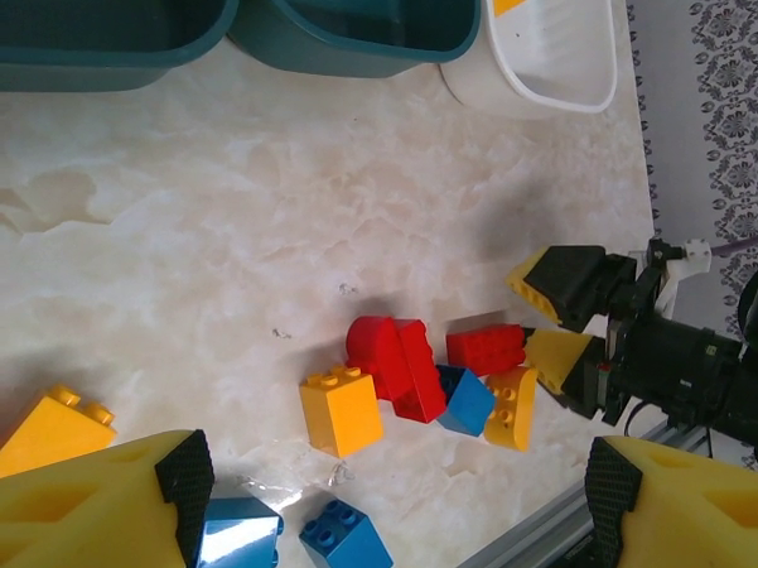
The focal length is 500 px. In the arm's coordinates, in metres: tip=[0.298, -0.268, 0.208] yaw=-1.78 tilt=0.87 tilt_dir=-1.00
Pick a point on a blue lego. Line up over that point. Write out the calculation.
Blue lego: at (469, 399)
Where the gripper would land: (143, 380)
Error right in the picture ≈ 0.195 m
Error up in the picture ≈ -0.019 m
Picture right, in the arm's axes = (cos(yaw), sin(yaw)) = (cos(-1.78), sin(-1.78)) = (-0.208, -0.978)
Picture up, in the arm's axes = (-sin(yaw), cos(yaw)) = (0.978, -0.208)
Move = error right × picture right + error up × picture up = 0.195 × (-0.208, -0.978) + (-0.019) × (0.978, -0.208) = (-0.059, -0.187) m
Target = tip + move = (0.298, -0.268) + (-0.059, -0.187) = (0.239, -0.455) m
Distance to move = √((-0.059)² + (-0.187)²) = 0.196 m
Lined up already (within 0.02 m)? 0.196 ≥ 0.02, so no
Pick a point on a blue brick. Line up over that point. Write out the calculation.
Blue brick: at (242, 528)
Where the gripper would land: (143, 380)
Error right in the picture ≈ 0.040 m
Error up in the picture ≈ -0.068 m
Picture right, in the arm's axes = (cos(yaw), sin(yaw)) = (cos(-1.78), sin(-1.78)) = (-0.208, -0.978)
Picture up, in the arm's axes = (-sin(yaw), cos(yaw)) = (0.978, -0.208)
Move = error right × picture right + error up × picture up = 0.040 × (-0.208, -0.978) + (-0.068) × (0.978, -0.208) = (-0.075, -0.025) m
Target = tip + move = (0.298, -0.268) + (-0.075, -0.025) = (0.223, -0.293) m
Distance to move = √((-0.075)² + (-0.025)²) = 0.079 m
Lined up already (within 0.02 m)? 0.079 ≥ 0.02, so no
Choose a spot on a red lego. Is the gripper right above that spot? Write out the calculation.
Red lego: at (492, 349)
Where the gripper would land: (143, 380)
Error right in the picture ≈ 0.229 m
Error up in the picture ≈ 0.014 m
Picture right, in the arm's axes = (cos(yaw), sin(yaw)) = (cos(-1.78), sin(-1.78)) = (-0.208, -0.978)
Picture up, in the arm's axes = (-sin(yaw), cos(yaw)) = (0.978, -0.208)
Move = error right × picture right + error up × picture up = 0.229 × (-0.208, -0.978) + 0.014 × (0.978, -0.208) = (-0.034, -0.227) m
Target = tip + move = (0.298, -0.268) + (-0.034, -0.227) = (0.264, -0.495) m
Distance to move = √((-0.034)² + (-0.227)²) = 0.230 m
Lined up (within 0.02 m)? 0.230 ≥ 0.02, so no
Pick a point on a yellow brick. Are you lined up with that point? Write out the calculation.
Yellow brick: at (341, 404)
Where the gripper would land: (143, 380)
Error right in the picture ≈ 0.093 m
Error up in the picture ≈ -0.015 m
Picture right, in the arm's axes = (cos(yaw), sin(yaw)) = (cos(-1.78), sin(-1.78)) = (-0.208, -0.978)
Picture up, in the arm's axes = (-sin(yaw), cos(yaw)) = (0.978, -0.208)
Move = error right × picture right + error up × picture up = 0.093 × (-0.208, -0.978) + (-0.015) × (0.978, -0.208) = (-0.034, -0.088) m
Target = tip + move = (0.298, -0.268) + (-0.034, -0.088) = (0.264, -0.356) m
Distance to move = √((-0.034)² + (-0.088)²) = 0.094 m
Lined up (within 0.02 m)? 0.094 ≥ 0.02, so no
